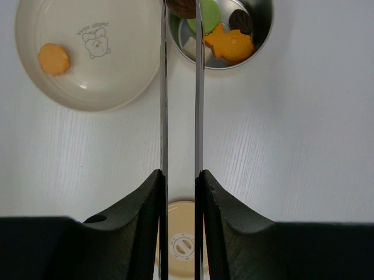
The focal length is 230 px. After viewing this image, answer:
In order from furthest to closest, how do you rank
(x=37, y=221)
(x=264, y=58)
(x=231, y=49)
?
(x=264, y=58) → (x=231, y=49) → (x=37, y=221)

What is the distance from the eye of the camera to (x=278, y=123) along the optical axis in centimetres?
31.7

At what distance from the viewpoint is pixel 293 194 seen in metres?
0.33

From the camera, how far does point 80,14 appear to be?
306 mm

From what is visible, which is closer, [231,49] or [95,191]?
[231,49]

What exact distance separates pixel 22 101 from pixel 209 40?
0.914 feet

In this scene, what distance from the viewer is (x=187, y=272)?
339 mm

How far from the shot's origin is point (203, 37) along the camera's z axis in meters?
0.30

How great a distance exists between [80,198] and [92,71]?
0.19m

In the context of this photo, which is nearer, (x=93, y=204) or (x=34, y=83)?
(x=34, y=83)

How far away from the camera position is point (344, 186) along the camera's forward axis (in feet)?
1.06

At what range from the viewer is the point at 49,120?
0.33 meters

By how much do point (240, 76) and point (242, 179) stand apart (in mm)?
145

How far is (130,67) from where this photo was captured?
31.2 centimetres

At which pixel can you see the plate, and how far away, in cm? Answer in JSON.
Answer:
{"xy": [117, 76], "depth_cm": 31.5}

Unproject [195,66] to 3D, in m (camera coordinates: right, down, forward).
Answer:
(0.011, -0.102, 0.308)

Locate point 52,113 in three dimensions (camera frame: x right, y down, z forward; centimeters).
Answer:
(-19.4, -4.2, 32.8)

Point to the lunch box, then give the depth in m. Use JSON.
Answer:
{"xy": [265, 29], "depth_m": 0.259}

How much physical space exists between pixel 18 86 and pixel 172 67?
0.23 metres
